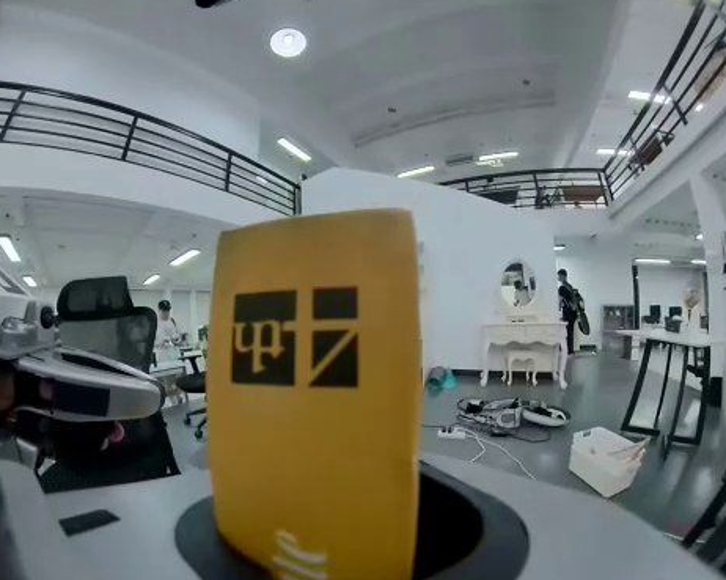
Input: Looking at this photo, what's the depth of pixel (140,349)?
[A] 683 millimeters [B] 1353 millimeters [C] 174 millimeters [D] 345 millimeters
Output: [A]
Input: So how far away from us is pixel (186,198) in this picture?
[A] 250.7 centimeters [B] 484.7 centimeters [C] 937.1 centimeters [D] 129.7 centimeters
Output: [A]
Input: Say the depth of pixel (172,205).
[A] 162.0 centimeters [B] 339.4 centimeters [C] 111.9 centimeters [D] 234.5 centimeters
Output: [D]
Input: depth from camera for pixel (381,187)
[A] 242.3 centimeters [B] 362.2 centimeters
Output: [B]
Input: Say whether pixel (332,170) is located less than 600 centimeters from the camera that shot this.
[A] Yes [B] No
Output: [A]
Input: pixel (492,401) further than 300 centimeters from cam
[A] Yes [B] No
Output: [B]
